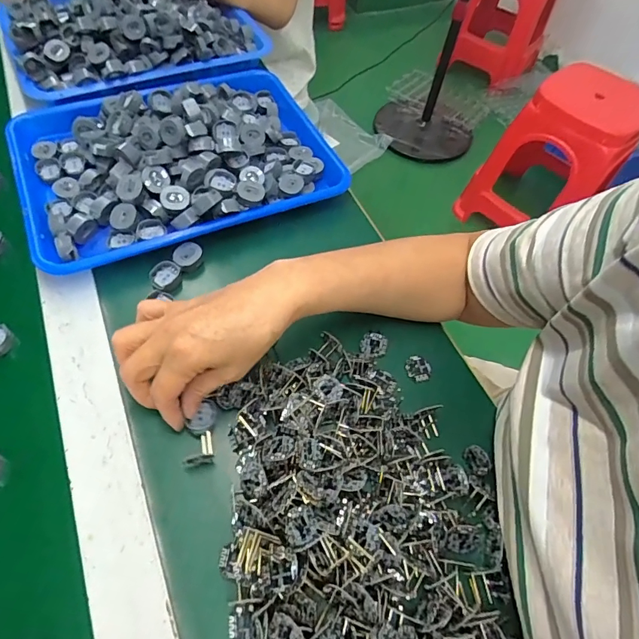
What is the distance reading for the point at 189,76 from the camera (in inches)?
21.36

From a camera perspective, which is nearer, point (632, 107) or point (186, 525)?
point (186, 525)

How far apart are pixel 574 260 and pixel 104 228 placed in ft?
1.367

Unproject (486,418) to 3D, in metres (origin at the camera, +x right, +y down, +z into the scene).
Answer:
(0.143, 0.085, 0.385)

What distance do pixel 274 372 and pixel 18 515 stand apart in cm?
21.8

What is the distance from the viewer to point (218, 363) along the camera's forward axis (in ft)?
1.013

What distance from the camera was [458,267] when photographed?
389 millimetres

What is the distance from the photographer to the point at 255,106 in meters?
0.538

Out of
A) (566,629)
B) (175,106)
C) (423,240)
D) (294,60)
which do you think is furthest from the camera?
(294,60)

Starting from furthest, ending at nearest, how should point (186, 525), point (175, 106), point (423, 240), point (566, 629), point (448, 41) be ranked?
point (448, 41)
point (175, 106)
point (423, 240)
point (186, 525)
point (566, 629)

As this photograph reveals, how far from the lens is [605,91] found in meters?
1.156

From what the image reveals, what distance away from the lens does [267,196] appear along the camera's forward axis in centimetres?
46.7

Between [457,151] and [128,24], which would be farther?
[457,151]

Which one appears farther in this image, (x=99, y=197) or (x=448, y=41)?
(x=448, y=41)

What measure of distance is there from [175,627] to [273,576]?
0.240 ft

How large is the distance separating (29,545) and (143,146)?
0.376 meters

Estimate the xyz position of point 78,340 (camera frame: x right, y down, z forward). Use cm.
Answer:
(-21.5, 1.8, 37.8)

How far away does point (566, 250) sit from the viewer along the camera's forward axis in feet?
0.987

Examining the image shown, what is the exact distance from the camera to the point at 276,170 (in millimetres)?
481

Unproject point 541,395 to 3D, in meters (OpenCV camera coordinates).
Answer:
(0.164, 0.056, 0.331)

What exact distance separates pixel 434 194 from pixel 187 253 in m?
1.402

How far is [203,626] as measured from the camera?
0.958 feet

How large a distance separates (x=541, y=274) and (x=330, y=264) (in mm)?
152
